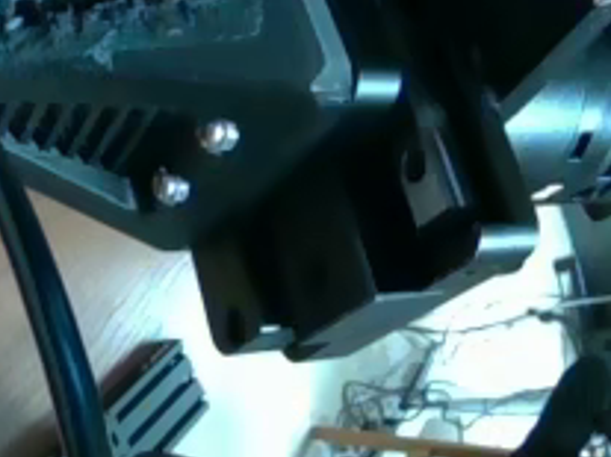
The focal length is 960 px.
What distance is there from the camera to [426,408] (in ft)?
9.436

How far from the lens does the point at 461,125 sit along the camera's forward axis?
0.523 ft

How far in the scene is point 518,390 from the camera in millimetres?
3327

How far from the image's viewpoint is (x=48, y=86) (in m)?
0.143

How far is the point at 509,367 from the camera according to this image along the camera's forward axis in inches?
133.57

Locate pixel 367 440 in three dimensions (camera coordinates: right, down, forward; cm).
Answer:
(13.4, 49.9, 232.3)

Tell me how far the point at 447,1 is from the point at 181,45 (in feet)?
0.153

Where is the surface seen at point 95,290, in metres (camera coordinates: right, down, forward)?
(-0.148, 0.044, 0.662)

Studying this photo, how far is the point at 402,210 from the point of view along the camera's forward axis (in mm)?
163

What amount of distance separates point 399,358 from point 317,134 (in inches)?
111.19

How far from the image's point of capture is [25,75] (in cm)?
14.0

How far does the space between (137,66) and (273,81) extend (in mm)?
21

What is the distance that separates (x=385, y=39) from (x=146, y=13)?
0.039 metres

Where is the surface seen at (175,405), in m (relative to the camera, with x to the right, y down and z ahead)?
(-0.095, 0.128, 0.691)

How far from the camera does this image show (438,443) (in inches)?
90.75

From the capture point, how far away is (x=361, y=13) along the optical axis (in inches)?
6.18
